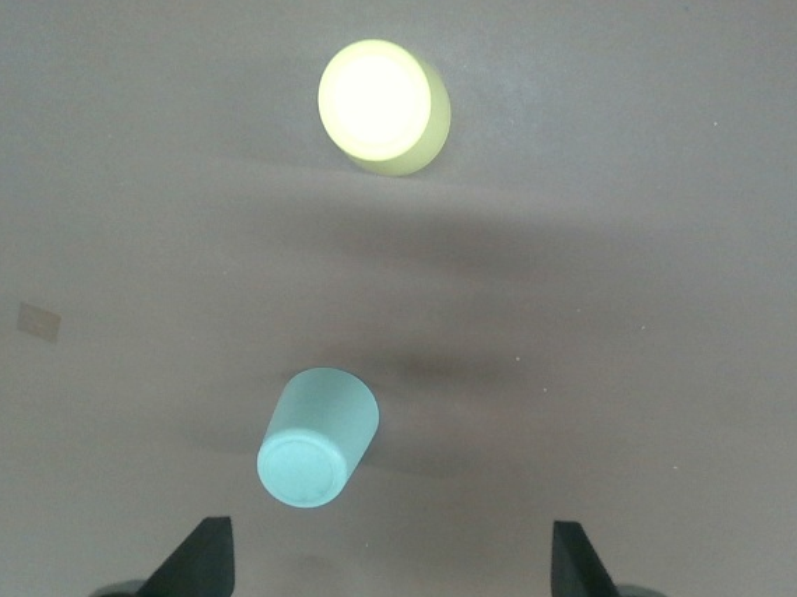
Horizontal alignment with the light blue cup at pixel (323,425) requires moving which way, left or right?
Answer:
Left
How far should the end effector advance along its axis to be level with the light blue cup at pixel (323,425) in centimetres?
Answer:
17.3 centimetres
